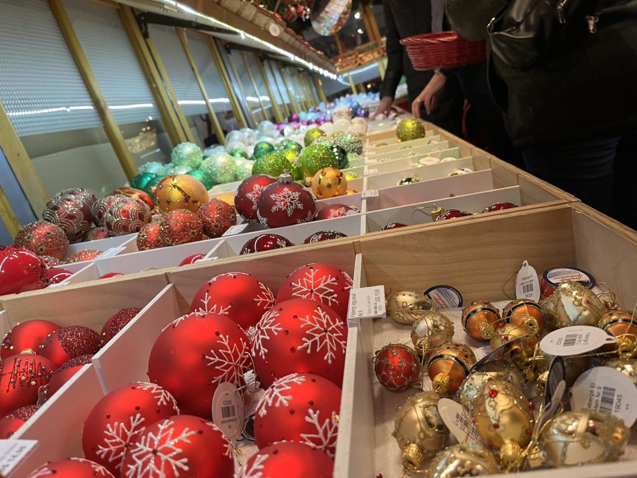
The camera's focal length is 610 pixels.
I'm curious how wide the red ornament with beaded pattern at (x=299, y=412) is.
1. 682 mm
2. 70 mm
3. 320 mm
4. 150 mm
2
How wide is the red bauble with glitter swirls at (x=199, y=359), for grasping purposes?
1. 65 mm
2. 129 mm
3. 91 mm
3
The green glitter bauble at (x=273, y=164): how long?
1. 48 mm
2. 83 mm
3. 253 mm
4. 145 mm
2
